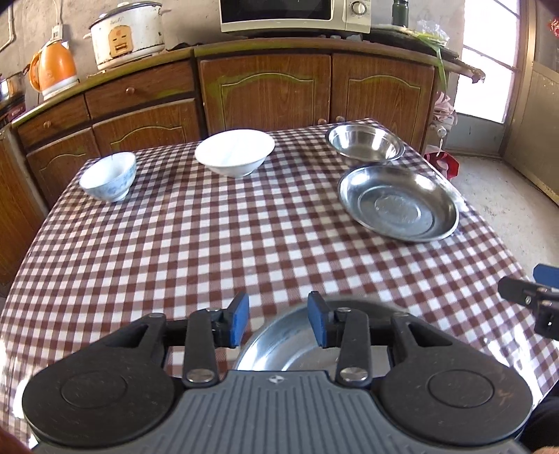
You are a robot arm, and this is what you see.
Q1. Give me the range from the camera to pixel x=281, y=24. [cm] Just the number.
A1. 57.7

Q2. Need to know how much deeper pixel x=385, y=43 is than pixel x=291, y=159. [cm] Just the number.
A2. 13.6

Q3. If I'm looking through this camera, how far away is pixel x=358, y=62? [cm] Just the number.
A3. 61.3

Q4. Give me the depth of pixel x=179, y=302. [cm] Just the number.
A4. 29.8

Q5. In terms of distance to the camera, which is greater: pixel x=79, y=126 or pixel x=376, y=179?
A5. pixel x=79, y=126

Q6. Give an estimate of the distance between pixel x=179, y=302 and pixel x=79, y=126. [cm] Just the number.
A6. 77.4

Q7. Estimate the true distance between pixel x=358, y=62 and pixel x=281, y=24. [cm] Just the number.
A7. 25.8

Q8. Give the 3D distance separating pixel x=376, y=179 and pixel x=291, y=159. [cm] Just the number.
A8. 18.0

